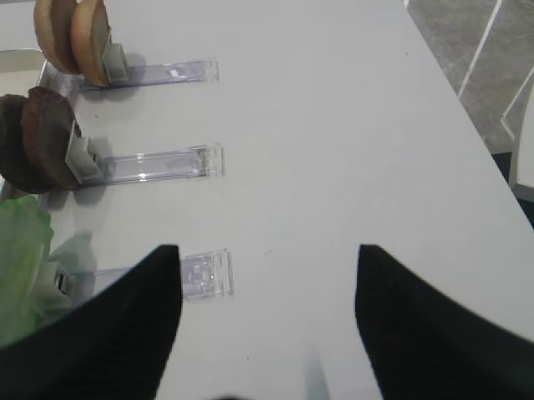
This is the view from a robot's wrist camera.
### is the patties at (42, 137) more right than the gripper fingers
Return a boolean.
false

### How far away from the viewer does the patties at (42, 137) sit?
33.2 centimetres

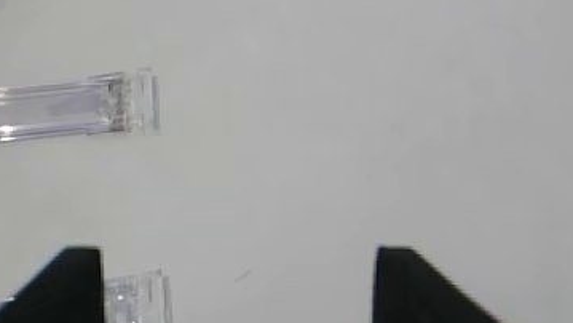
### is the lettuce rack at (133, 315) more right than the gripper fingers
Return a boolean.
false

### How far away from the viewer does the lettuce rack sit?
34.6 centimetres

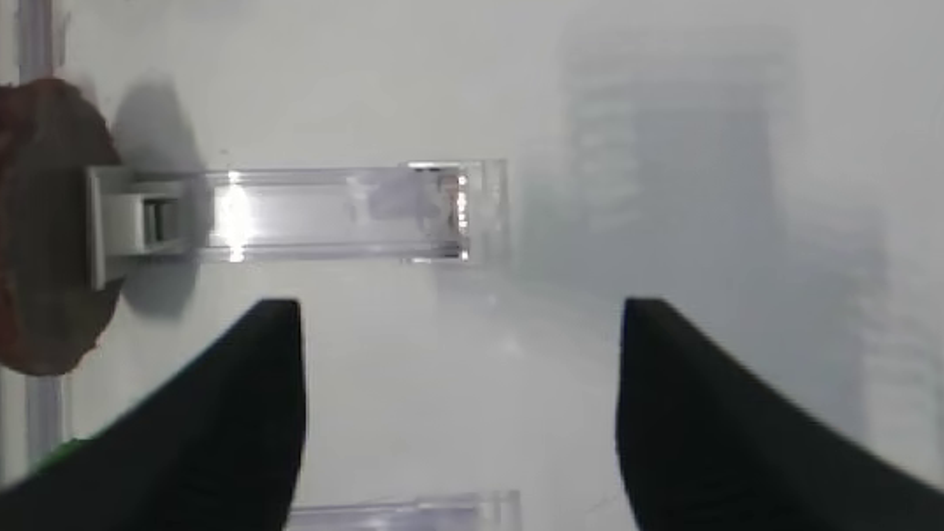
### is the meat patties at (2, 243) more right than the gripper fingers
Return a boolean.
false

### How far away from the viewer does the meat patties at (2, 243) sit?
22.9 centimetres

